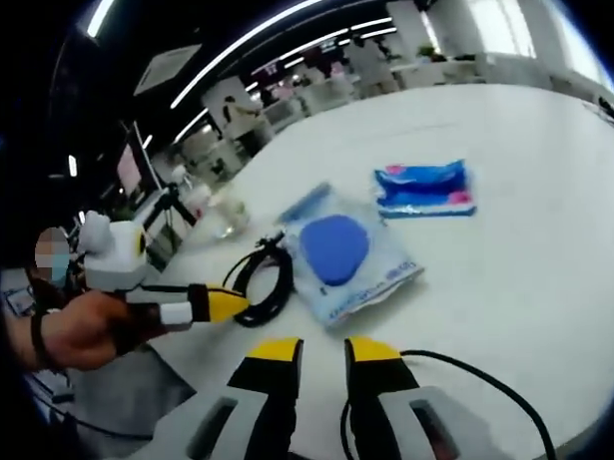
Relative to the camera, the pouch at 340,256 sits at a depth of 0.225 m.
In this image, the depth of the packet at 424,187 is roughly 0.231 m.
Measured from the camera, the closer of the surface at 389,401 and the surface at 214,136 is the surface at 389,401.
The photo places the surface at 449,139 at a depth of 0.314 m.
